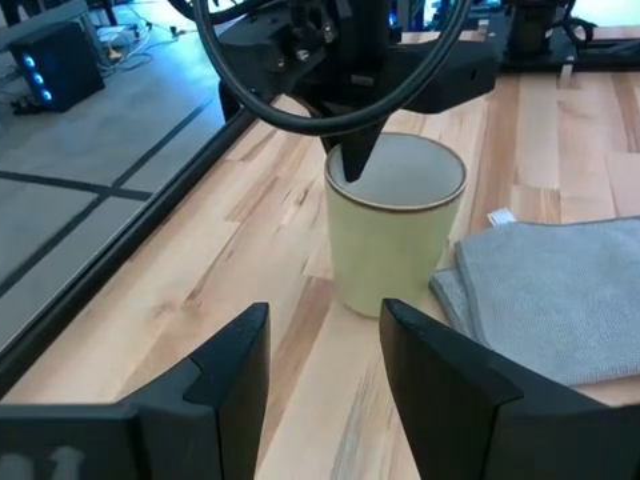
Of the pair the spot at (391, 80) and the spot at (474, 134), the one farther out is the spot at (474, 134).
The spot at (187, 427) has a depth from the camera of 2 in.
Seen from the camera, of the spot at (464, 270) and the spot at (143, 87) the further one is the spot at (143, 87).
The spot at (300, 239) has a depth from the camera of 17 in.
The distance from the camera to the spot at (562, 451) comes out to 2 in.
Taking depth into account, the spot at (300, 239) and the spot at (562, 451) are 16 in apart.
